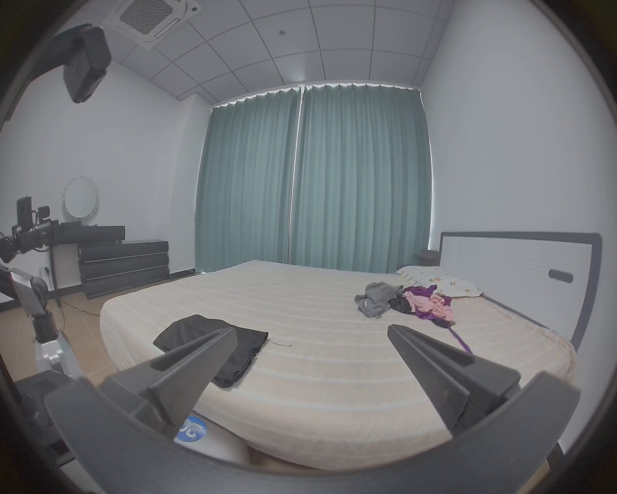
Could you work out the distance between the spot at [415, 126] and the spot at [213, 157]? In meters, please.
2.88 m
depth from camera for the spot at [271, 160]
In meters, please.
1.99 m
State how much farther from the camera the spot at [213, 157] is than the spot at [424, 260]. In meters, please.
0.51 m
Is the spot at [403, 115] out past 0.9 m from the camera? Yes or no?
yes
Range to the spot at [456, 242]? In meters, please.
1.15 m
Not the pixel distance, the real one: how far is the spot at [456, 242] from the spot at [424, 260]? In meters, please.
0.56 m
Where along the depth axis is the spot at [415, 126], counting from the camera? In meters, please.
1.58 m
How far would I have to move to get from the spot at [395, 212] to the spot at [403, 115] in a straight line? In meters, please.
1.31 m
